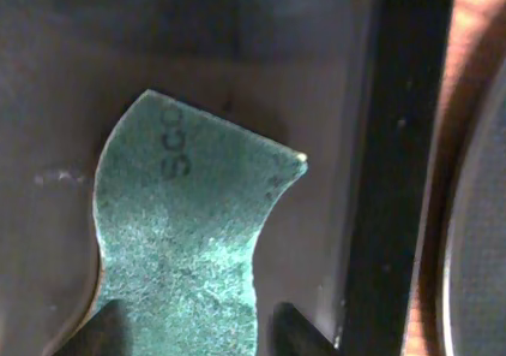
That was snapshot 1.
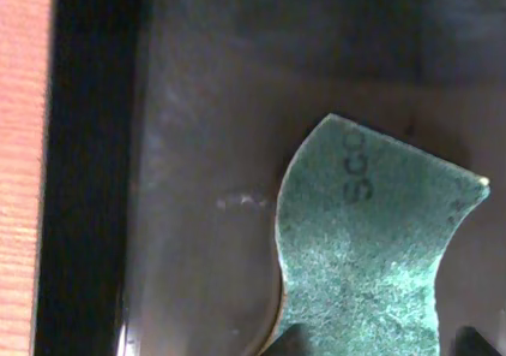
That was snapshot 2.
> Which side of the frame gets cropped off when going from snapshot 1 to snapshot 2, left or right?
right
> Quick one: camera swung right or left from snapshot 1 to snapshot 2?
left
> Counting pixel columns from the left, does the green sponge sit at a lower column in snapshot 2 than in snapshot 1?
no
